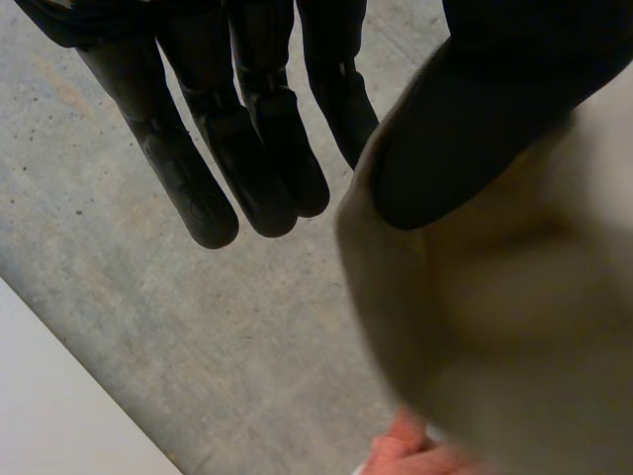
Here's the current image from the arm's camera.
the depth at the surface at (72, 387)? 18.0 inches
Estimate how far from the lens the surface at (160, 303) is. 19.0 inches
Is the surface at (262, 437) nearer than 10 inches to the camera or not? no
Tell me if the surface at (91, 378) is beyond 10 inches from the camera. yes
